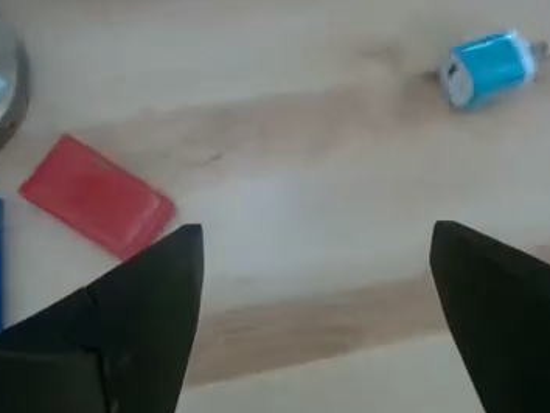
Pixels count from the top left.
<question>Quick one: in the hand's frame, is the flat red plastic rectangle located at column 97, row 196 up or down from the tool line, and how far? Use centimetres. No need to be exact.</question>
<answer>down by 4</answer>
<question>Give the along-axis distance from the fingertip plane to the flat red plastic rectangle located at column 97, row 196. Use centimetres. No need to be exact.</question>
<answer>12</answer>
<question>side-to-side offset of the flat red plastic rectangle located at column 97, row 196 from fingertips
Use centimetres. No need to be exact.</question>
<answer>left by 10</answer>
